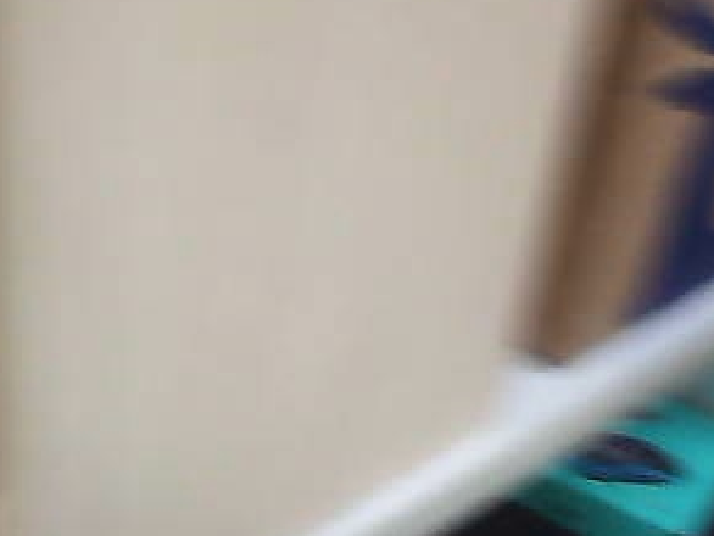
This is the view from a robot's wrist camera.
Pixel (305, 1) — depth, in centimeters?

around 25.5 cm

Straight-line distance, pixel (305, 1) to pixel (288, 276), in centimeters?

around 7.3 cm

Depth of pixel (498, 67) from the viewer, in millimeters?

around 325 mm

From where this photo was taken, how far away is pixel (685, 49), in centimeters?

around 41.3 cm

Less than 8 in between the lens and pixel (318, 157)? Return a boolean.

false

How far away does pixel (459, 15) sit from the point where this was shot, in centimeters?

around 30.1 cm

